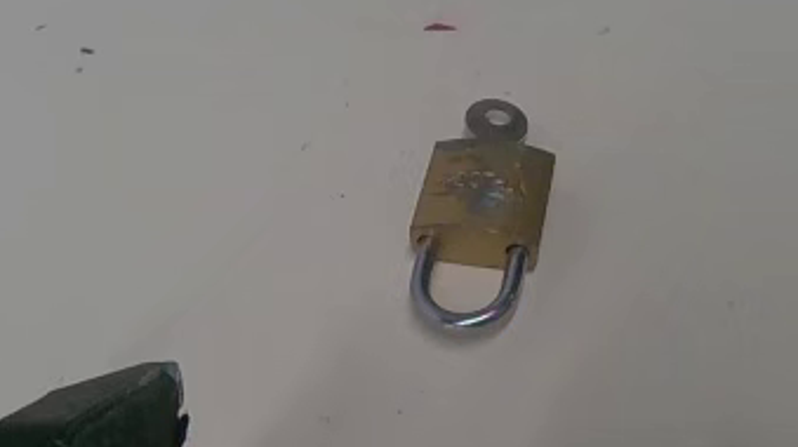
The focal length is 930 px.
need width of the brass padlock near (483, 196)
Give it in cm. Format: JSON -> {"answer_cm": 2.3}
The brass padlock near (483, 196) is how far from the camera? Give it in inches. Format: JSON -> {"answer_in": 6.5}
